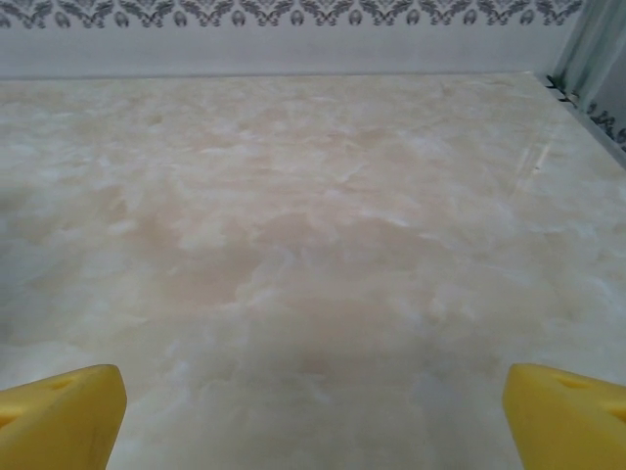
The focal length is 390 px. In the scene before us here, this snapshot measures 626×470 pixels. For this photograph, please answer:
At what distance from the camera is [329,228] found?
244mm

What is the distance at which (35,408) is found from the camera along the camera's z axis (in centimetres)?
7.1

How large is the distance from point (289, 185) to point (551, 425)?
0.220 meters

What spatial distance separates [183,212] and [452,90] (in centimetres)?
28.3

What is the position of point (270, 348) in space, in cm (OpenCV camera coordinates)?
(-2.1, 5.3, 18.8)

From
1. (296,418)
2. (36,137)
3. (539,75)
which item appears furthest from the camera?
(539,75)

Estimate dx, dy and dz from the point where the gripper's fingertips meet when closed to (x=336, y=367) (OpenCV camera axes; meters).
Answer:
(0.011, 0.025, 0.088)

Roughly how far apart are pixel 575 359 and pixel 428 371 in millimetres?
73

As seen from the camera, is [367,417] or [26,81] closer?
[367,417]

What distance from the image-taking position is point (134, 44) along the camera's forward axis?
1.327ft

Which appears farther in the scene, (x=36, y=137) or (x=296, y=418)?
(x=36, y=137)

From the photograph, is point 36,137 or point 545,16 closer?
point 36,137

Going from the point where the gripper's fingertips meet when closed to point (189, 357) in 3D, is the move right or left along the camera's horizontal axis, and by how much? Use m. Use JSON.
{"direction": "left", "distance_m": 0.060}

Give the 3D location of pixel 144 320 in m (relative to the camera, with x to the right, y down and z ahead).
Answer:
(-0.087, 0.042, 0.198)

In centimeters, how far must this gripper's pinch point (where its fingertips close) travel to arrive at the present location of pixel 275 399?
8.7

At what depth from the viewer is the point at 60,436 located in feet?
0.239

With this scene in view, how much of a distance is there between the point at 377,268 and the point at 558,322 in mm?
98

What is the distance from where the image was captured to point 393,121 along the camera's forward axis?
0.332m

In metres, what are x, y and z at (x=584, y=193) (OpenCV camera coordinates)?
(0.191, -0.032, 0.268)

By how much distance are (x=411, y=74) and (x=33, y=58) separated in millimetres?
402

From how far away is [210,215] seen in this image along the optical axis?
0.825ft

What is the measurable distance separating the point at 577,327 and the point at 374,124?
0.213m

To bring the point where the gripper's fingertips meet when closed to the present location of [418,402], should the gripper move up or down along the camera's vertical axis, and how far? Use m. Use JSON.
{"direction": "down", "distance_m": 0.037}

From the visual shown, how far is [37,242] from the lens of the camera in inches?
9.26

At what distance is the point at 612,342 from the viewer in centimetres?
19.0

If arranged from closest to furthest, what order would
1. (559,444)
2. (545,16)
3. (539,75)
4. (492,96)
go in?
(559,444) → (492,96) → (545,16) → (539,75)

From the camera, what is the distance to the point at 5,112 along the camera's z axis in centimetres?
34.3
